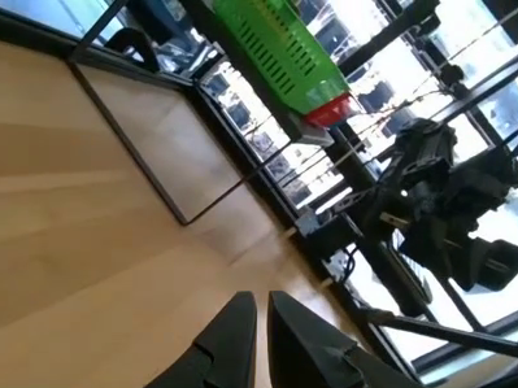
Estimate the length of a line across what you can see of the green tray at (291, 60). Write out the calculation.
True size: about 5.4 cm
Edges: (256, 65), (306, 28)
Apparent size = sqrt((306 - 256)^2 + (65 - 28)^2) = 62 px
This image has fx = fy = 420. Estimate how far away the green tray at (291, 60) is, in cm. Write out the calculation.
Distance = focal length * true size / apparent size = 420 * 5.4 / 62 = 36.6 cm
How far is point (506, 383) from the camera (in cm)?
66.9
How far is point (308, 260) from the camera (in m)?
0.738
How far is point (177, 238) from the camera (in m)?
0.419
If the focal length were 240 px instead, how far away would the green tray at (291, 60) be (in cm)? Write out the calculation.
Distance = focal length * true size / apparent size = 240 * 5.4 / 62 = 20.9 cm
